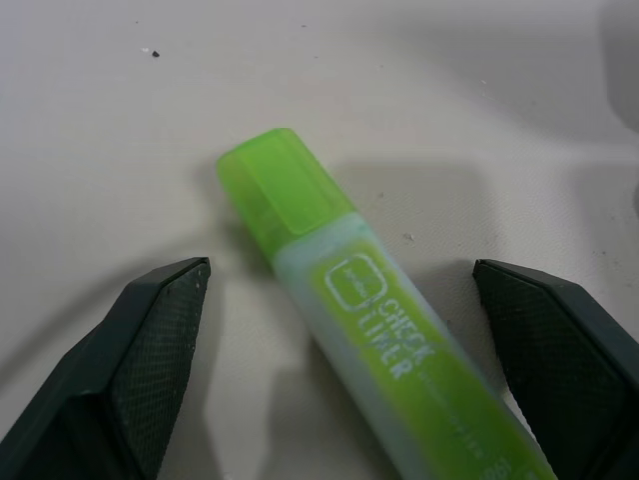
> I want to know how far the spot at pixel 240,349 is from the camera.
The spot at pixel 240,349 has a depth from the camera of 9.4 centimeters.
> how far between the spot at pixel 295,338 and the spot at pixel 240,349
Measured in 3D, the distance from the spot at pixel 295,338 to the spot at pixel 240,349 is 1.3 centimeters.
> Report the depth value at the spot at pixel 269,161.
In camera coordinates, the spot at pixel 269,161 has a depth of 9.9 centimeters.
